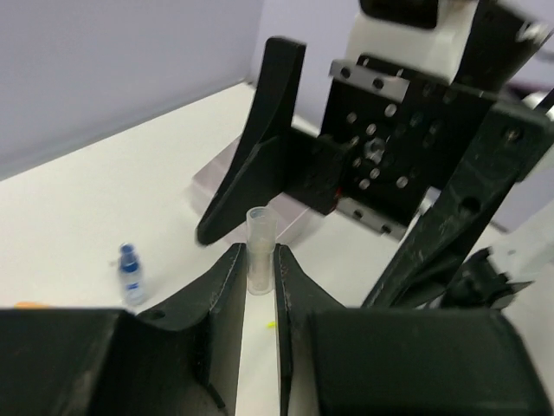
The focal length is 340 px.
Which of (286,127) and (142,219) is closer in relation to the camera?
(286,127)

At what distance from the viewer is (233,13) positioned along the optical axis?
2.638ft

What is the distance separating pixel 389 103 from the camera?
175mm

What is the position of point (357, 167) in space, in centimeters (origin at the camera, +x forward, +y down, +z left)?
(19.9, -2.7, -5.0)

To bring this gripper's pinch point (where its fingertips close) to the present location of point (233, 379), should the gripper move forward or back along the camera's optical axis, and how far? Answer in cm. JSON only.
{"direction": "back", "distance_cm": 4.7}

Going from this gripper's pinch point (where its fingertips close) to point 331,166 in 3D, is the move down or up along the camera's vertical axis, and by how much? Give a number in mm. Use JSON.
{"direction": "up", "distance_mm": 44}

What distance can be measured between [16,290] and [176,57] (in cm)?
55.5

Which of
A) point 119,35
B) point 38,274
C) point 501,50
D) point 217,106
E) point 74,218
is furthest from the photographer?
point 217,106

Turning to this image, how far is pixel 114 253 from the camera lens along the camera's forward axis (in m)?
0.536

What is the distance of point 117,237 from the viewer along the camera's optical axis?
55.5 cm

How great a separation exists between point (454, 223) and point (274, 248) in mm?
75

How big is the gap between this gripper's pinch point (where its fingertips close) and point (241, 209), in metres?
0.053

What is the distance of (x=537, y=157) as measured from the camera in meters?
0.132

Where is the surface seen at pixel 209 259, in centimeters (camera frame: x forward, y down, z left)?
(56.7, 7.7, 10.8)

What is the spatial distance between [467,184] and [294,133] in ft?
0.338

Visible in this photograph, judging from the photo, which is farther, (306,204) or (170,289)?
(170,289)

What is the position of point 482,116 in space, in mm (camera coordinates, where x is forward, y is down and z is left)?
(148, -43, -92)

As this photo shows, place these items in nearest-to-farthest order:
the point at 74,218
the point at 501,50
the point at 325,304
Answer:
the point at 325,304 → the point at 501,50 → the point at 74,218

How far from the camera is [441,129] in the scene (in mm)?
161

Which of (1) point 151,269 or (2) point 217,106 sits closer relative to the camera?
(1) point 151,269

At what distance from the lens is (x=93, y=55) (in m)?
0.596

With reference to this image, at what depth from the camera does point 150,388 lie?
0.144 ft

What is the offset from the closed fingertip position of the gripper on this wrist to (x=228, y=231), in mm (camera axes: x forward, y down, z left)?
(47, -6, 21)

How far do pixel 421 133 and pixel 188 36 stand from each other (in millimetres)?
720

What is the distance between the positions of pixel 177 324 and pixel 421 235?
11.2 centimetres

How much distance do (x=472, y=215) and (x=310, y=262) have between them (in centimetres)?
48.0

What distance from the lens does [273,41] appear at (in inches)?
7.09
